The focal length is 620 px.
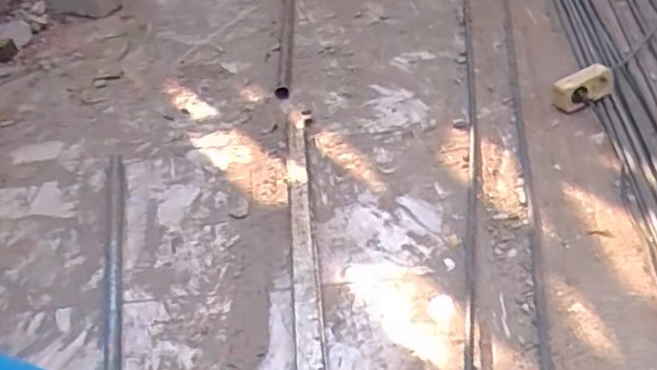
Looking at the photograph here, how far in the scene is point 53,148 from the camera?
4.111ft

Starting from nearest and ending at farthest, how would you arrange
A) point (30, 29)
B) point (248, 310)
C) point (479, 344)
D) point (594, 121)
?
point (479, 344)
point (248, 310)
point (594, 121)
point (30, 29)

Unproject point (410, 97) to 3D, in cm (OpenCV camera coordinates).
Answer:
(17.0, -18.2, 129.1)

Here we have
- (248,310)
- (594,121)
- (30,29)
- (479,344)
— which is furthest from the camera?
(30,29)

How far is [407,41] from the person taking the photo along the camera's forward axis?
1.489 meters

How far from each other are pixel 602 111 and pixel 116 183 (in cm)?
90.1

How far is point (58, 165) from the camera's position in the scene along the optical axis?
121.2 cm

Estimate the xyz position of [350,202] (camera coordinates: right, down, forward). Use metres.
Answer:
(0.037, 0.029, 1.027)

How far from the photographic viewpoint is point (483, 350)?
0.760 metres

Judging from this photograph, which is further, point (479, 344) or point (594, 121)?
point (594, 121)

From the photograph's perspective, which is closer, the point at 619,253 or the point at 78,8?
the point at 619,253

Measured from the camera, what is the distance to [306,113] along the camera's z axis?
1.241 m

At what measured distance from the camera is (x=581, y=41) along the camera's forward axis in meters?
1.421

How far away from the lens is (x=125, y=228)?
1.030 m

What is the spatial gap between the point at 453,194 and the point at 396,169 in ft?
0.376

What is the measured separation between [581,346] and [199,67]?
1.082 meters

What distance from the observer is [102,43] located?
1.660 metres

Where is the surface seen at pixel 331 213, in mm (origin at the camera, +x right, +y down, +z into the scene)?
(5, 46, 1005)

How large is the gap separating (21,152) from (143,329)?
0.608 m

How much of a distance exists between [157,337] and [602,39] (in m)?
1.199

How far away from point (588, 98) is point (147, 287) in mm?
843

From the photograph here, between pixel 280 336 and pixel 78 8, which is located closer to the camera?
pixel 280 336

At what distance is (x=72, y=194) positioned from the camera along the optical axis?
1.123 m
